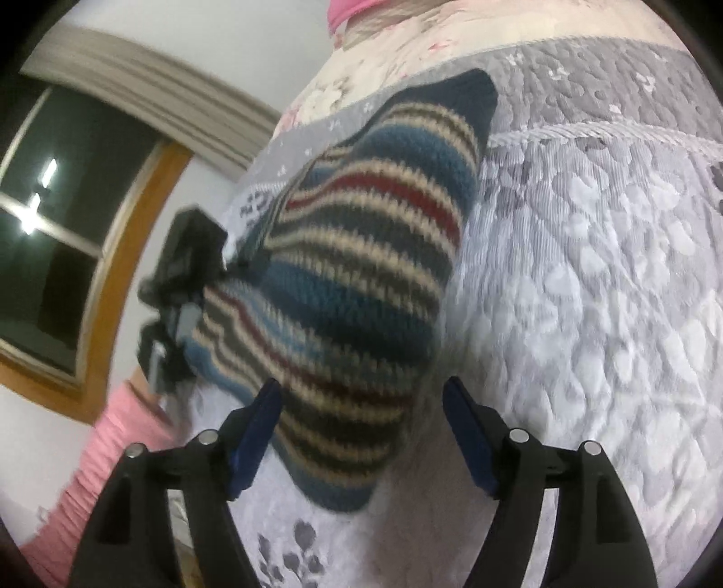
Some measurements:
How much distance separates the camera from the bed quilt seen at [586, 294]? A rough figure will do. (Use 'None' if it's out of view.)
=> 102 millimeters.
